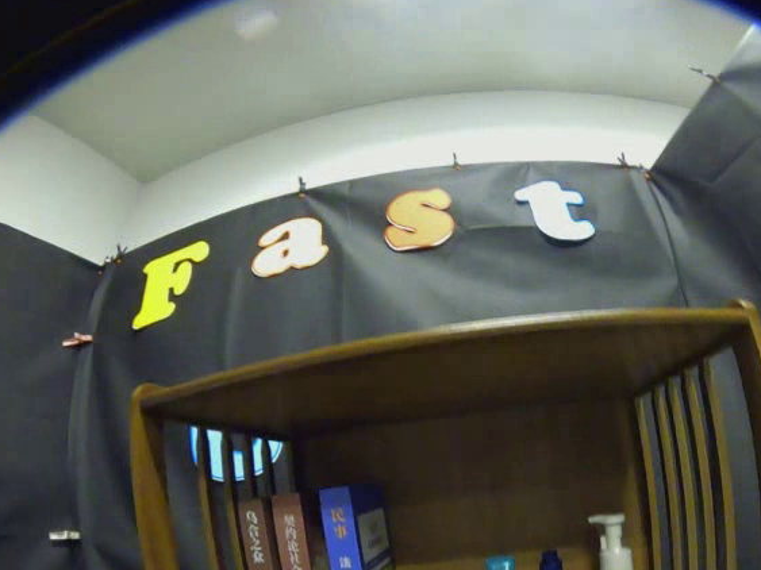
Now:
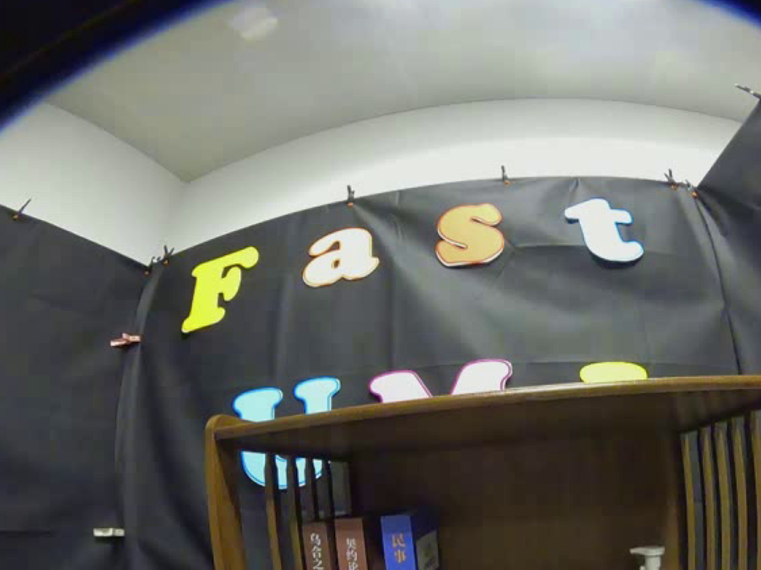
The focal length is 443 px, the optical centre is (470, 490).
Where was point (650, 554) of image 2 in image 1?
[610, 522]
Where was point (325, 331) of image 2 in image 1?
[273, 320]
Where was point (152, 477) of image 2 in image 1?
[105, 476]
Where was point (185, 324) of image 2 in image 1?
[136, 321]
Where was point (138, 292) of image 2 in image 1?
[91, 291]
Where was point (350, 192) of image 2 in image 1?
[302, 184]
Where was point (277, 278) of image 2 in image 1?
[227, 271]
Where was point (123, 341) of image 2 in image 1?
[75, 340]
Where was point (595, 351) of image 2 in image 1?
hidden
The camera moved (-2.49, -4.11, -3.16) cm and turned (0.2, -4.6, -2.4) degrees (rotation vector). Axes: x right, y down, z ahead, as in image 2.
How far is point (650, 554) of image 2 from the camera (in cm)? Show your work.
Match in image 1: (610, 522)
Lens distortion: too large to triangulate
Estimated depth: about 55.5 cm
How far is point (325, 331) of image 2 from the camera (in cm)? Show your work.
Match in image 1: (273, 320)
Lens distortion: too large to triangulate
Estimated depth: about 105.4 cm
